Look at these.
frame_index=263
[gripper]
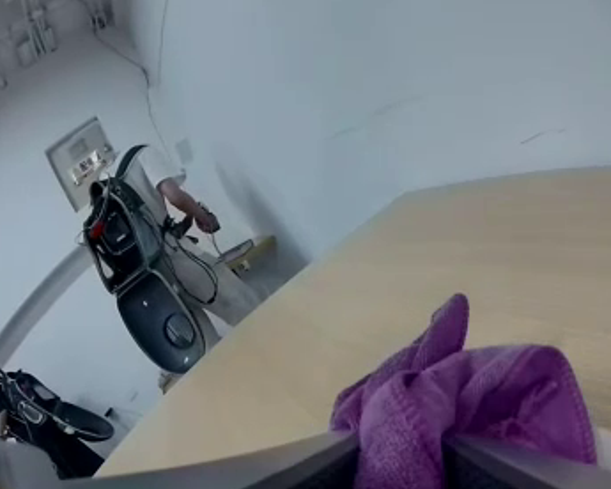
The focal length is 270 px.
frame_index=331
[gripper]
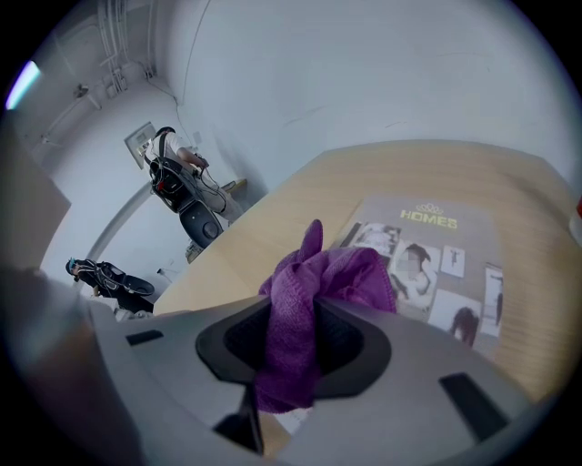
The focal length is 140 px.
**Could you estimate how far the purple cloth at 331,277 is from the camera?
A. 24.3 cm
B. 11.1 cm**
B

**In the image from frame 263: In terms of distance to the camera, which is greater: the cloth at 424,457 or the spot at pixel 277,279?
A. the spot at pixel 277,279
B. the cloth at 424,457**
A

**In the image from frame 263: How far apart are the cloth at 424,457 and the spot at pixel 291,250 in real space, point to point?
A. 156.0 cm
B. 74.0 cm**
A

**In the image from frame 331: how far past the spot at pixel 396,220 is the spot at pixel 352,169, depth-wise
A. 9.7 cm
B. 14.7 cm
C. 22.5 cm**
C

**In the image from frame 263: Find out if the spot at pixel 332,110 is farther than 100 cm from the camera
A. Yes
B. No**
B

